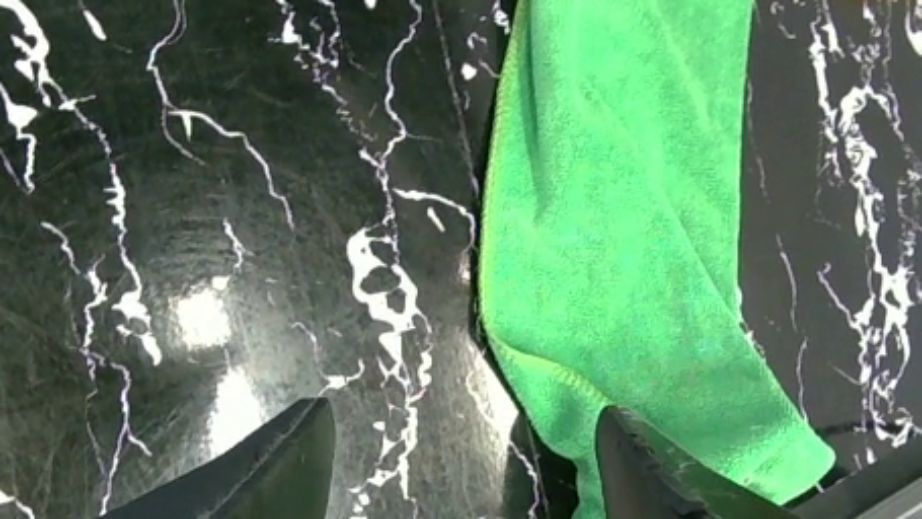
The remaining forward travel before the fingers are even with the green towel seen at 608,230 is 183 millimeters.
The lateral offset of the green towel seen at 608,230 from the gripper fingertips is 61 millimeters right.
